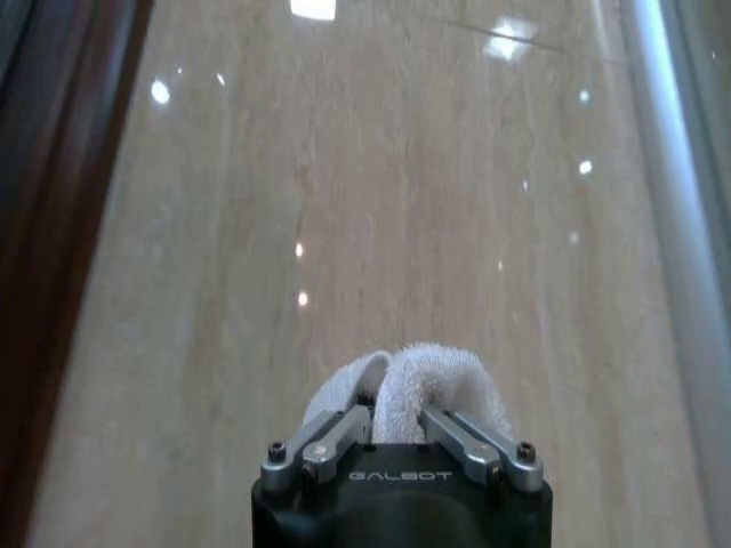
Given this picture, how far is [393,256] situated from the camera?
33.5 cm

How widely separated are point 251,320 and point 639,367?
13.94 inches

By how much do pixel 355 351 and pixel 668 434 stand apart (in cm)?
28.9

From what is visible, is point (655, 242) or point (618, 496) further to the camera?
point (655, 242)

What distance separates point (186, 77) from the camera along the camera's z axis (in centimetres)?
34.7

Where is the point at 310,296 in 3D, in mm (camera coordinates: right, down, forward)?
(-48, 11, 314)

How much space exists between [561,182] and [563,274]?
0.08 m

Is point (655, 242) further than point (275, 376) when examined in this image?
Yes

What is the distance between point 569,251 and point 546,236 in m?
0.03

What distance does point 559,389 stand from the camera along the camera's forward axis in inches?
12.98

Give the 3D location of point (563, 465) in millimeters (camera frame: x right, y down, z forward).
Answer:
(168, 120, 313)

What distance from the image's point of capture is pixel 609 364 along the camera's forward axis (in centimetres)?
34.2

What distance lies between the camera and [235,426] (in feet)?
0.93

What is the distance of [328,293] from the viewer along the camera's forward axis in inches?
12.50

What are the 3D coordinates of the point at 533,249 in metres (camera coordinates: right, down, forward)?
(0.163, -0.021, 0.360)

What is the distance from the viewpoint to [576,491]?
30.9cm

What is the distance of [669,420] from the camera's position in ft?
1.09

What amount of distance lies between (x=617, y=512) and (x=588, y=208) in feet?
0.70

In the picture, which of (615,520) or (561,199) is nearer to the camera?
(615,520)

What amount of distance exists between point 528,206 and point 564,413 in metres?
0.15

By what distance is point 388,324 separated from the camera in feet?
1.05
